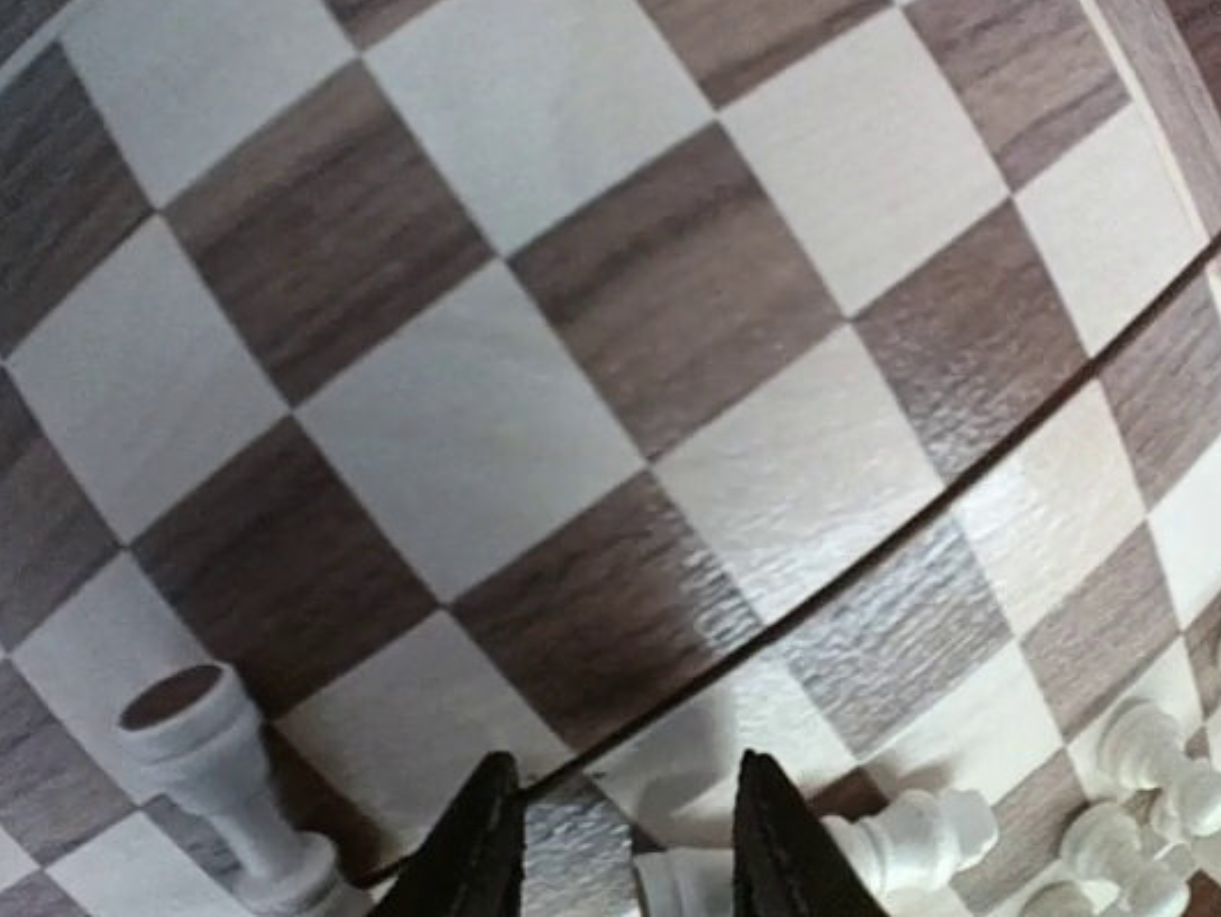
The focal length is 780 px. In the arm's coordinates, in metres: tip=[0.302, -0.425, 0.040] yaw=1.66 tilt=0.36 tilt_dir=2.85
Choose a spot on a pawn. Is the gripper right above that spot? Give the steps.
Pawn: at (1141, 754)
Going straight down, the gripper lands at: (627, 773)
Error right in the picture ≈ 0.089 m
Error up in the picture ≈ -0.011 m (measured parallel to the ground, though from here the point appears above the landing spot)
Picture right, in the arm's axes = (cos(yaw), sin(yaw)) = (cos(1.66), sin(1.66)) = (-0.089, 0.996)
Picture up, in the arm's axes = (-sin(yaw), cos(yaw)) = (-0.996, -0.089)
Move = error right × picture right + error up × picture up = 0.089 × (-0.089, 0.996) + (-0.011) × (-0.996, -0.089) = (0.003, 0.090) m
New position = tip + move = (0.302, -0.425) + (0.003, 0.090) = (0.305, -0.335) m
Distance to move = √(0.003² + 0.090²) = 0.090 m
Lined up (within 0.02 m)? 0.090 ≥ 0.02, so no
